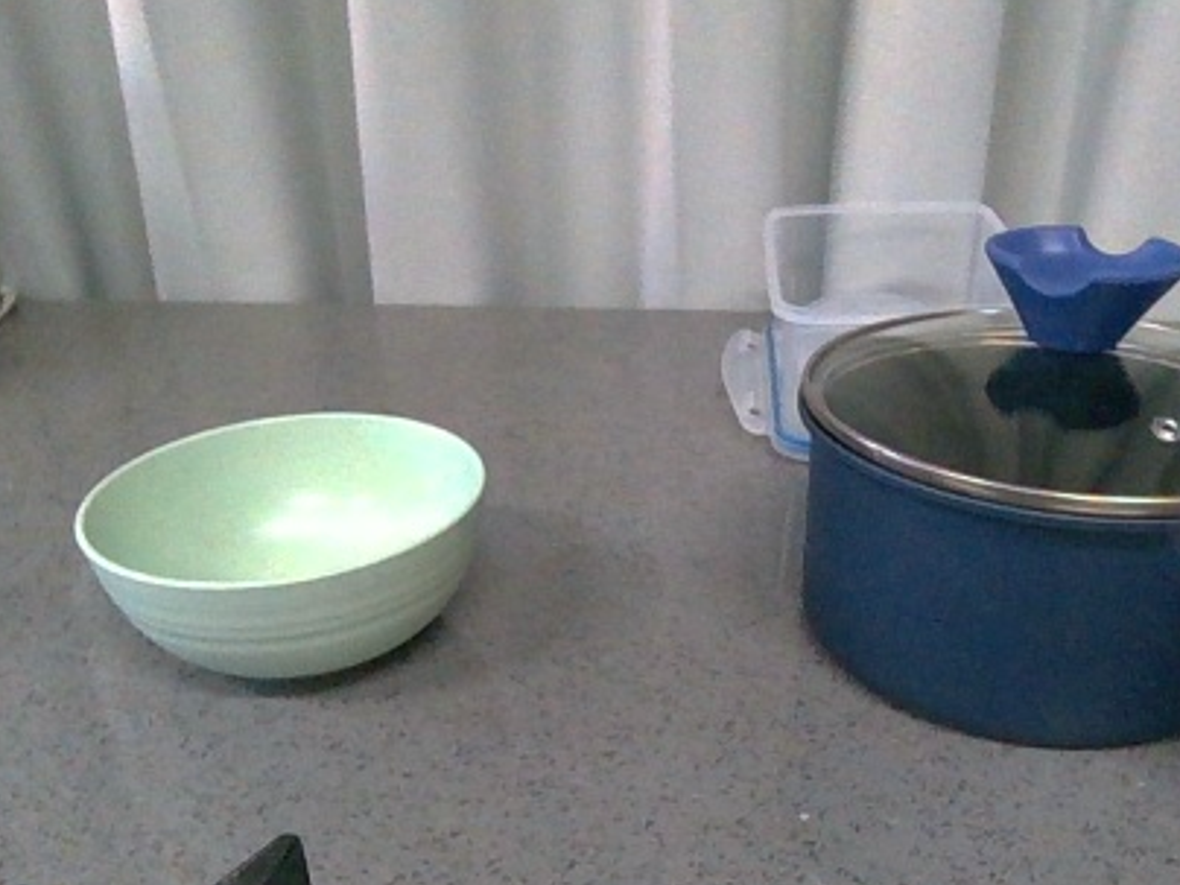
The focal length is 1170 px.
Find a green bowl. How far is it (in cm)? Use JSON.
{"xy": [276, 547], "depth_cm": 44.8}
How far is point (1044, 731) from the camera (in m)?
0.362
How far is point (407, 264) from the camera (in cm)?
77.6
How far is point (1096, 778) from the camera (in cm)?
35.3
